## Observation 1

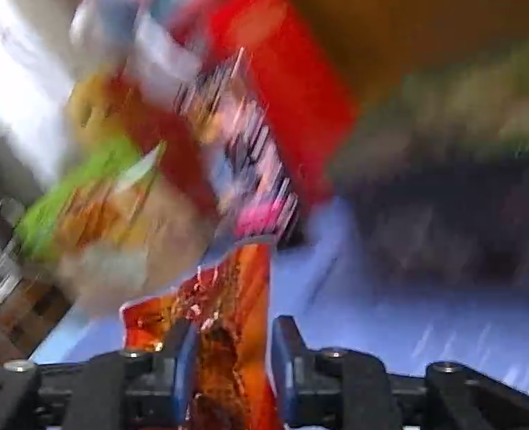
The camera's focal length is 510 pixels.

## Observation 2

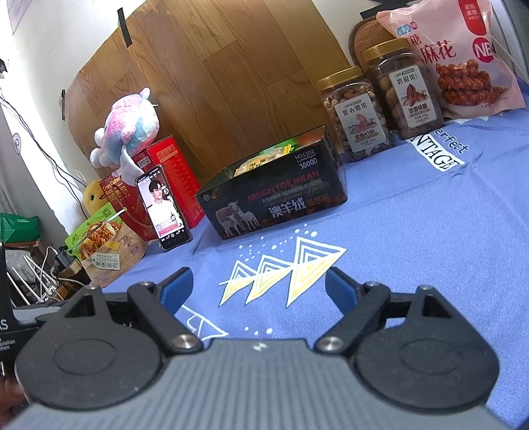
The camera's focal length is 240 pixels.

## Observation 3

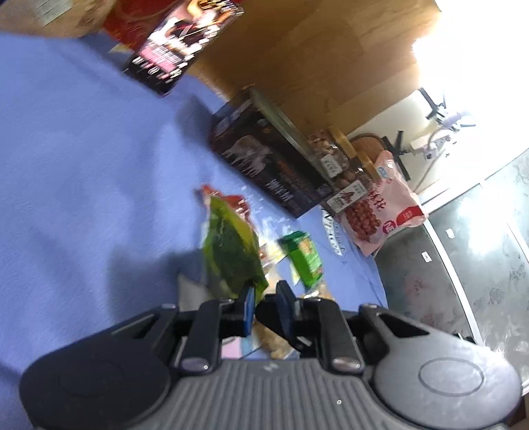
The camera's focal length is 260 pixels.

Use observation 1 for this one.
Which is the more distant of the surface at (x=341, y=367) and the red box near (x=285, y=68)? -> The red box near (x=285, y=68)
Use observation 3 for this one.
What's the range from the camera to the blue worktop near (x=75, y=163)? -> 0.145 m
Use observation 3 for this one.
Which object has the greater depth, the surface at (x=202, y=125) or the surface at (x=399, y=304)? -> The surface at (x=399, y=304)
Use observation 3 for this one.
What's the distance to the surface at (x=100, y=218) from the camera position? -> 0.147 m
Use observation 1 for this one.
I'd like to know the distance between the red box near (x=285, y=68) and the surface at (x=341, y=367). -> 0.394 m
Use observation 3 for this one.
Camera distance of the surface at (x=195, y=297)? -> 0.181 m
